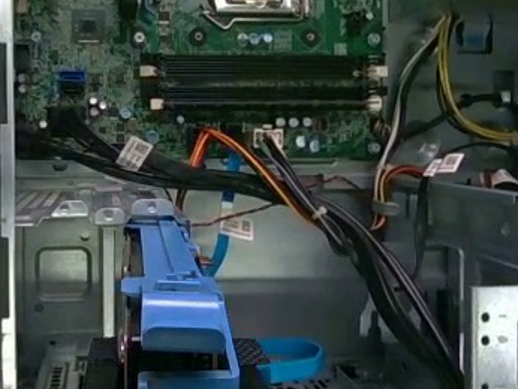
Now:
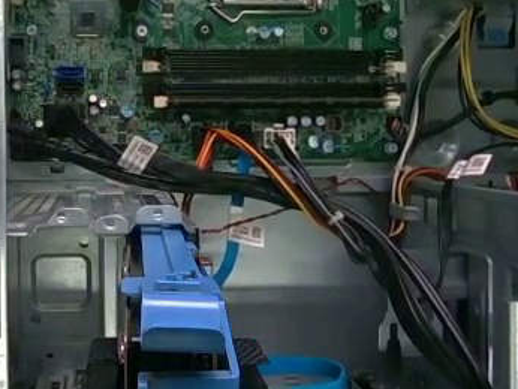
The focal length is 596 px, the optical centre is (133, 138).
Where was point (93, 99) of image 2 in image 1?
[93, 101]
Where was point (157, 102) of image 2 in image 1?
[154, 104]
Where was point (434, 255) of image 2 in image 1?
[411, 247]
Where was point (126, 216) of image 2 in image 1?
[123, 209]
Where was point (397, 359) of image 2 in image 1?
[379, 347]
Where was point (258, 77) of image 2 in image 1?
[248, 80]
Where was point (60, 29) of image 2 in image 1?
[63, 35]
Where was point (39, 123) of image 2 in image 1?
[43, 124]
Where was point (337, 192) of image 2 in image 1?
[323, 189]
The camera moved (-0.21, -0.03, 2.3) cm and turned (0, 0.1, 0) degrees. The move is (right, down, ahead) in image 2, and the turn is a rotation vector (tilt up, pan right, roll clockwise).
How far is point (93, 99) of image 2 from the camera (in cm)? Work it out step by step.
Same point in image 1: (93, 101)
Lens distortion: small
With the camera's turn undone = (93, 101) rotated by (0, -0.1, 0) degrees = (92, 101)
Parallax in y = 101 - 99 = 2 px, too small to triangulate
Depth ≈ 35.5 cm
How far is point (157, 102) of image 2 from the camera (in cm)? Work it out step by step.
Same point in image 1: (154, 104)
Lens distortion: small
With the camera's turn undone = (154, 104) rotated by (0, -0.1, 0) degrees = (153, 104)
Parallax in x = 153 - 157 = -4 px, too small to triangulate
Depth ≈ 34.3 cm
